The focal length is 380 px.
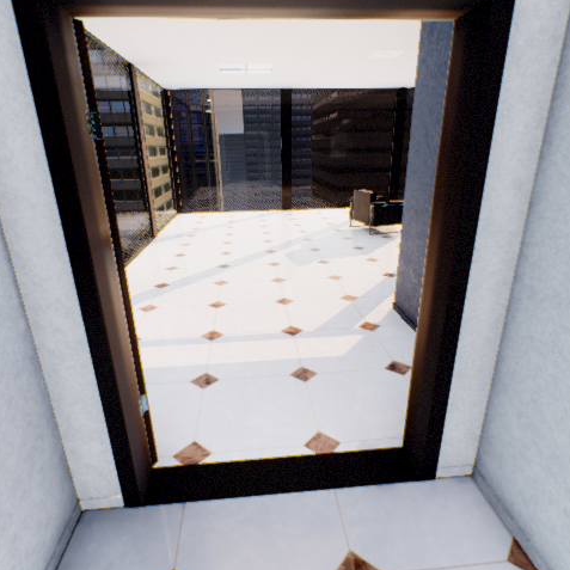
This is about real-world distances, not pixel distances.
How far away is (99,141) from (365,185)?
69011mm

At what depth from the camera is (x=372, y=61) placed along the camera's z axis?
679 cm

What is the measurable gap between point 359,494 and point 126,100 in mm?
70728

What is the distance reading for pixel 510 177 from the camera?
4.94 feet

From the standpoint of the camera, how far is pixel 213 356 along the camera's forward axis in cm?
319

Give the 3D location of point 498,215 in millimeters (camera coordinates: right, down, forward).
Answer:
(860, -277, 1553)

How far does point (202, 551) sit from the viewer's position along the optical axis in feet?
5.33

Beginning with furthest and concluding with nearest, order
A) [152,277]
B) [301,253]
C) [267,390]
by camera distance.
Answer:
[301,253] → [152,277] → [267,390]

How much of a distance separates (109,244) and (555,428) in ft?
6.27

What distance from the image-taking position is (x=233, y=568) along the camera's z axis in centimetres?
156

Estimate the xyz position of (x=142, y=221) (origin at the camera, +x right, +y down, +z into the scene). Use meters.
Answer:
(-24.90, -11.00, 67.07)

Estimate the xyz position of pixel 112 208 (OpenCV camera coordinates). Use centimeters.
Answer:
(-73, -32, 163)

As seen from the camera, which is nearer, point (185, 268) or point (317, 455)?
point (317, 455)

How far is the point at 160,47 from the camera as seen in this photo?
220 inches

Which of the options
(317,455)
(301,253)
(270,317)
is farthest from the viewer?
(301,253)

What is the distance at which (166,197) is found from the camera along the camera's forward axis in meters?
77.1

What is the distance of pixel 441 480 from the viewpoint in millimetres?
1965

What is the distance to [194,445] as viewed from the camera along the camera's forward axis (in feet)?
7.30

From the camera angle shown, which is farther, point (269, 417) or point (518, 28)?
point (269, 417)

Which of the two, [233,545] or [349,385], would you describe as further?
[349,385]

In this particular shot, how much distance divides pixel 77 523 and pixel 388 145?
7035cm

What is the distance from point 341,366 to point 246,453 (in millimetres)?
1137

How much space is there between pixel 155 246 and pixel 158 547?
19.2ft
